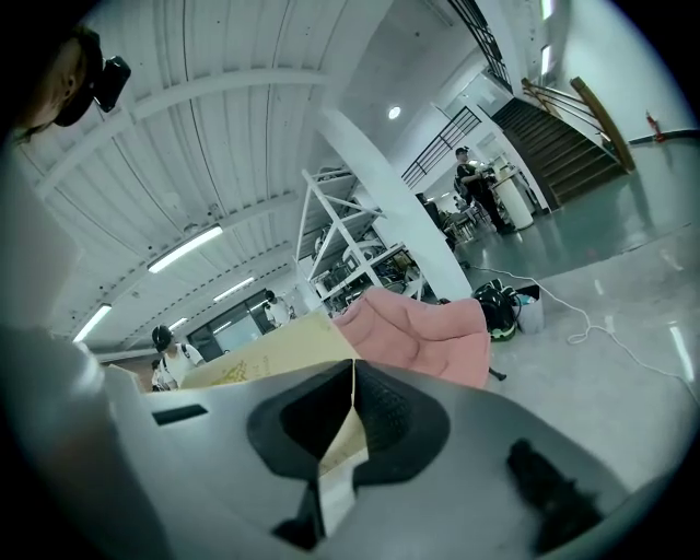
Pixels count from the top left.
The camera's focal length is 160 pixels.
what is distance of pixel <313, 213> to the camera 178.5cm
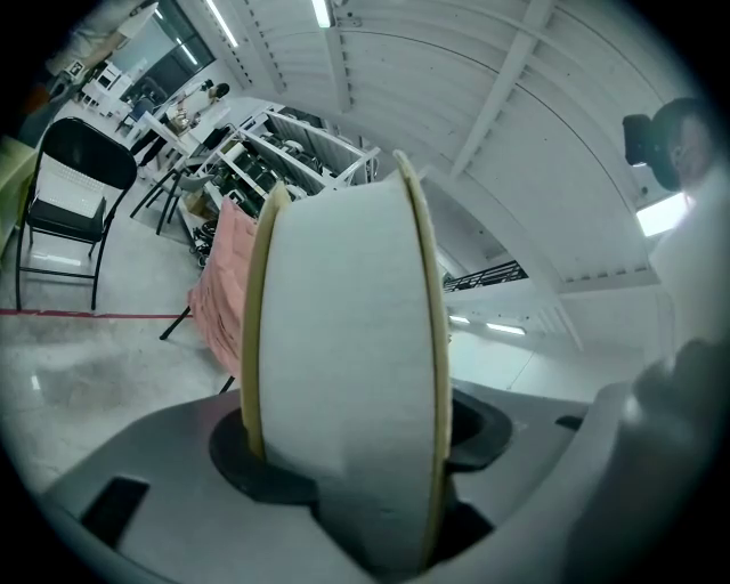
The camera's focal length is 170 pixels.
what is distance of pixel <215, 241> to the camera 61.1cm
